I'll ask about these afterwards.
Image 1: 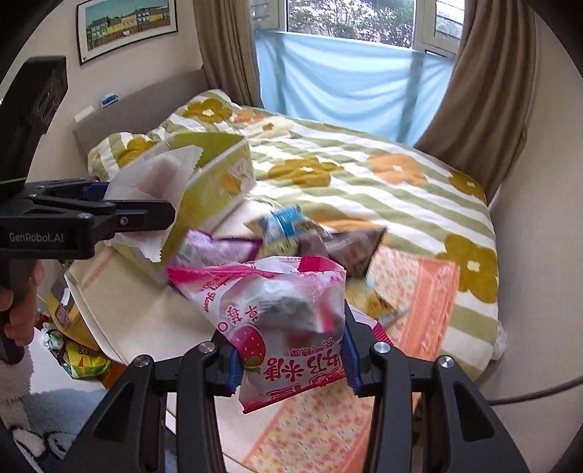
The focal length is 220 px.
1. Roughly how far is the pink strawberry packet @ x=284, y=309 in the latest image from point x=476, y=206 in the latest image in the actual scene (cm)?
approx 104.1 cm
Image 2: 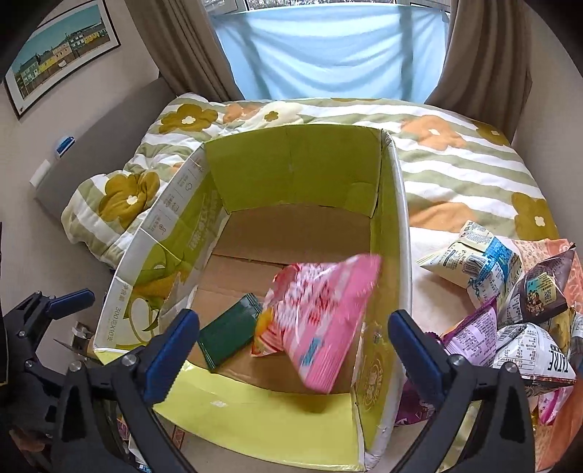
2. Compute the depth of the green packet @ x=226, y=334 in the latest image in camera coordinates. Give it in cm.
It's roughly 25.4 cm from the lens.
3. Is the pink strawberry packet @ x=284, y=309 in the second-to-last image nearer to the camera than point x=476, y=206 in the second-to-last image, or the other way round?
It looks like the pink strawberry packet @ x=284, y=309 in the second-to-last image is nearer.
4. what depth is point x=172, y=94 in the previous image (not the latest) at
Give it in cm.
Estimated at 110.5 cm.
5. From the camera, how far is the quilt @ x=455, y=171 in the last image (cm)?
About 56.3 cm from the camera.
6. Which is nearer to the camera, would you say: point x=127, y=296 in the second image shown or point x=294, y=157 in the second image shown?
I'd say point x=127, y=296 in the second image shown.
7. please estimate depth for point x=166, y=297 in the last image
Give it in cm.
The camera is 24.2 cm from point x=166, y=297 in the last image.
